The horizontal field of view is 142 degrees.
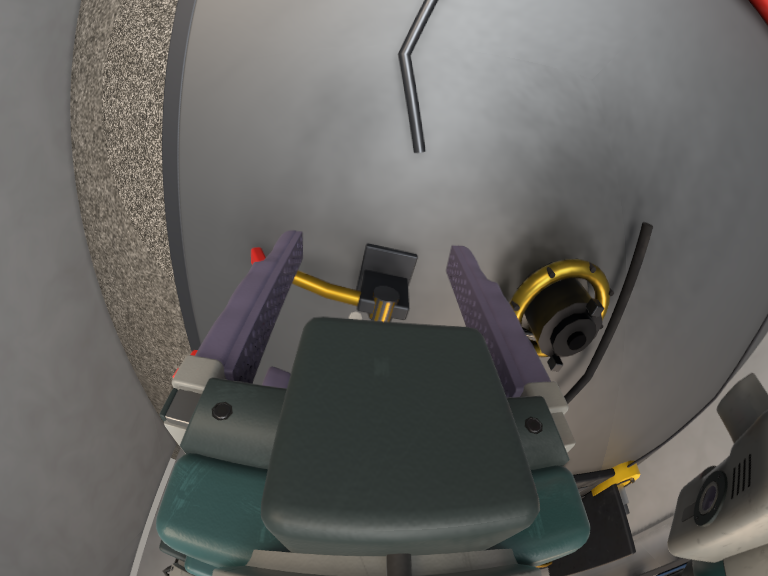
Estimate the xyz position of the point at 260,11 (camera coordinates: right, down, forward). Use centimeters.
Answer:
(-16.0, -35.9, 26.4)

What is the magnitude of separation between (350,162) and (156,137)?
128.3 centimetres

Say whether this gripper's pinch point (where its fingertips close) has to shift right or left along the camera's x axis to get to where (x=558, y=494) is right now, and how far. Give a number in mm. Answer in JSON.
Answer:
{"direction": "right", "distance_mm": 38}

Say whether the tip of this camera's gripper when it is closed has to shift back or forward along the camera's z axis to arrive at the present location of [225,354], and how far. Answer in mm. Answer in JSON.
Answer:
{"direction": "back", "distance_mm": 88}

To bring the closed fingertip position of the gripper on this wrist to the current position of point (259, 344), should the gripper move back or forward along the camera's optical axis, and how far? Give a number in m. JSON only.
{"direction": "back", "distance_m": 0.067}

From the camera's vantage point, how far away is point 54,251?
3.415 ft

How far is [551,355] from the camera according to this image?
1.488 ft

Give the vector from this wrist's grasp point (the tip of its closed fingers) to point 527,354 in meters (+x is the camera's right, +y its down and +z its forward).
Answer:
(0.052, 0.042, -0.073)

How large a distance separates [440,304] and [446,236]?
4.97 inches

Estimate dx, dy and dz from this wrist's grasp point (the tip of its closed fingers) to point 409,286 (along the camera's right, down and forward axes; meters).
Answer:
(0.045, 0.018, 0.332)

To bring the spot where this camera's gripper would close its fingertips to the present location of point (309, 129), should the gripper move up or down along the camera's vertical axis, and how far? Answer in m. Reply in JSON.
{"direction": "up", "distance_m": 0.189}

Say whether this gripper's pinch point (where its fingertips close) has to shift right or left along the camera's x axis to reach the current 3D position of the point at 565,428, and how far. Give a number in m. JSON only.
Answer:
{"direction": "right", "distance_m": 0.055}

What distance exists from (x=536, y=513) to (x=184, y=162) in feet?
1.743

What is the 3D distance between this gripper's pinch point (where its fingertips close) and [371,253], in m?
0.289

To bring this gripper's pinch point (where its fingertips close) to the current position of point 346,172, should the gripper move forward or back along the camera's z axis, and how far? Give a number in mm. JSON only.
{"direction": "forward", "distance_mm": 230}

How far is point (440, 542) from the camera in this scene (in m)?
0.024

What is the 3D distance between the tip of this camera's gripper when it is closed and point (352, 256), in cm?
30.9

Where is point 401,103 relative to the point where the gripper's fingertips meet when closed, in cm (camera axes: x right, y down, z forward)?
(2.6, -21.3, 17.5)

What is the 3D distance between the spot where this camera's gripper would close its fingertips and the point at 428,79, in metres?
0.292

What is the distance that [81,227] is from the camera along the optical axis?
4.074 ft
